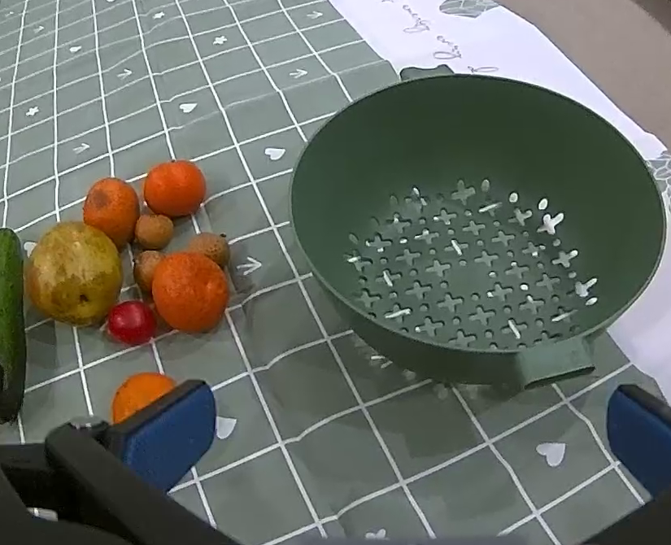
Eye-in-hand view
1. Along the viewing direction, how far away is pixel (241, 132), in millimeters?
468
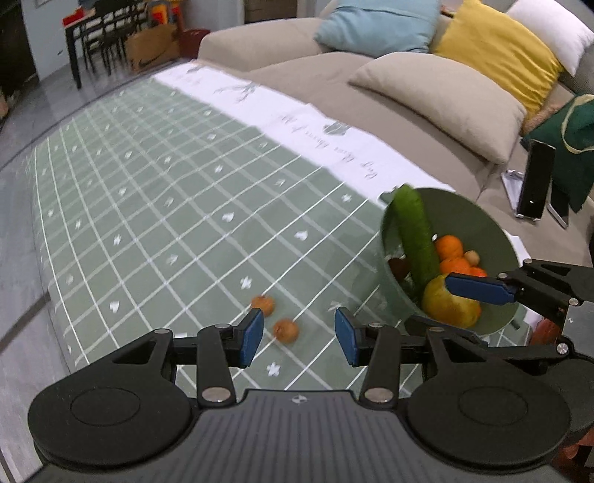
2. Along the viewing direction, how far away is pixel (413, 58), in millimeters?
595
